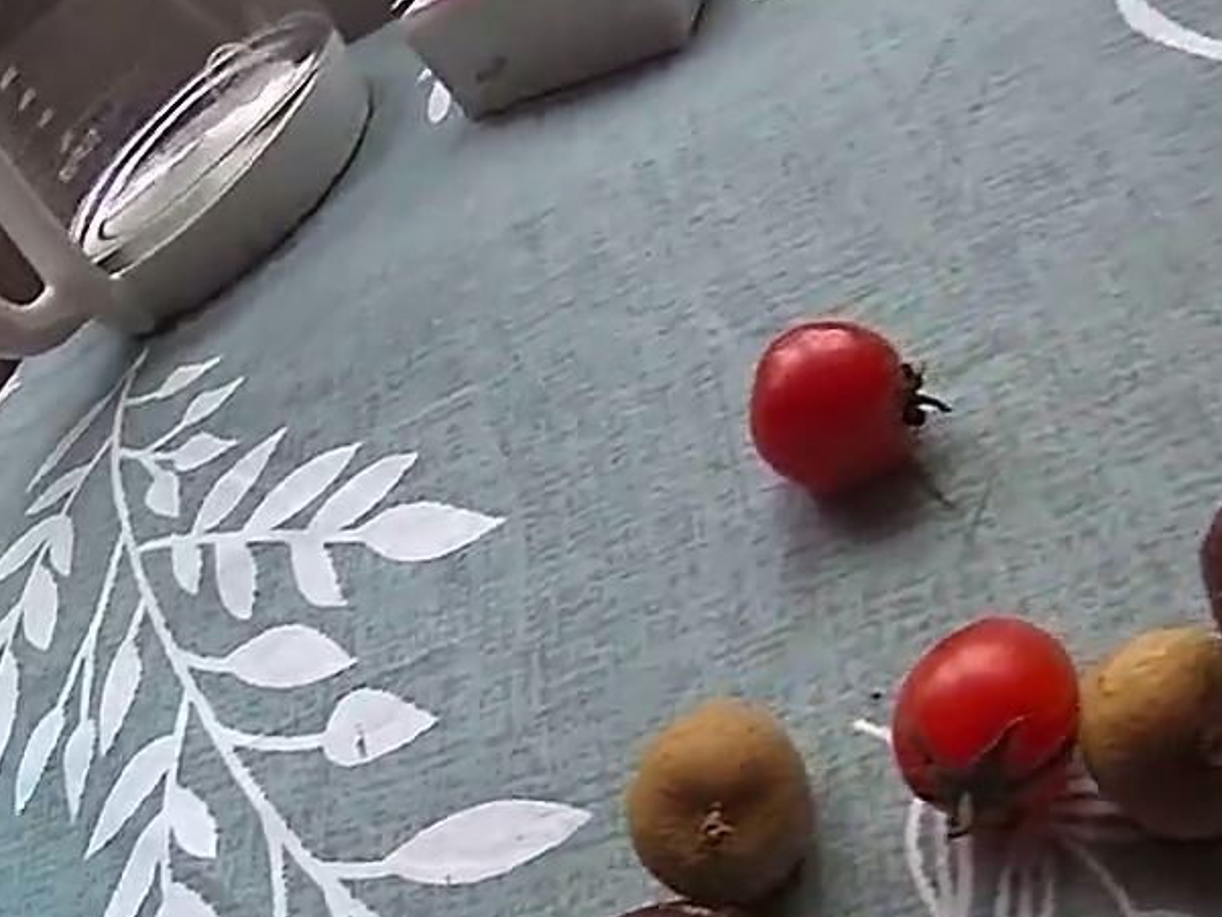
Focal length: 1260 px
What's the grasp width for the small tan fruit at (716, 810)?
2.7 centimeters
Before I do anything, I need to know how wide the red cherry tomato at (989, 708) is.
2.5 centimeters
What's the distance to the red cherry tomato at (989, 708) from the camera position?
15.1 centimeters
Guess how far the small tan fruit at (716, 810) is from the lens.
16.8 centimeters
